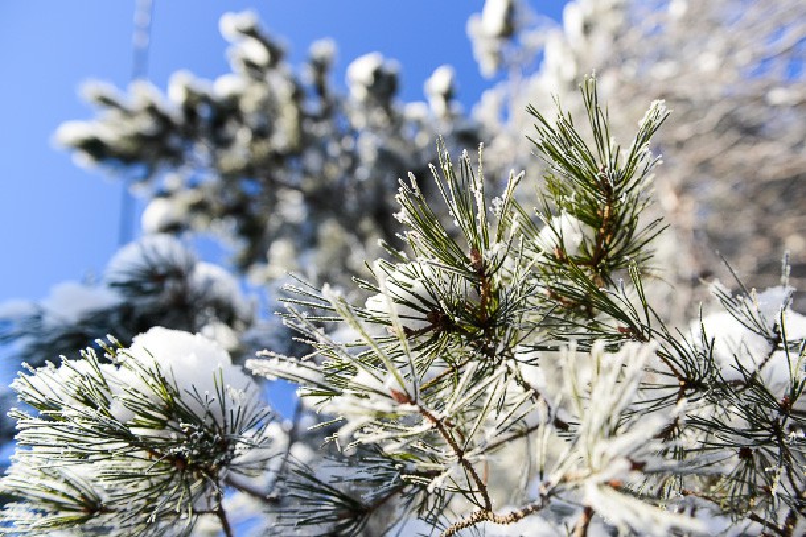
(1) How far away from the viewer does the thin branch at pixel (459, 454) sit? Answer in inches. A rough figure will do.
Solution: 12
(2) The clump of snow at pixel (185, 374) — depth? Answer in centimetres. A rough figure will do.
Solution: 37
